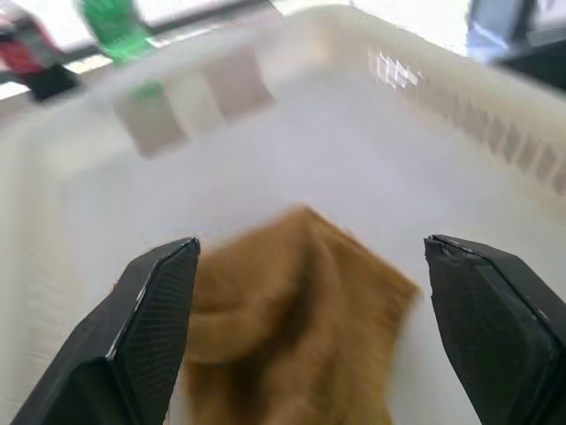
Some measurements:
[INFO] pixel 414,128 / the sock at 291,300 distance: 15 cm
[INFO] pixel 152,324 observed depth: 7 cm
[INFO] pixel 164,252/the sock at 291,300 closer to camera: pixel 164,252
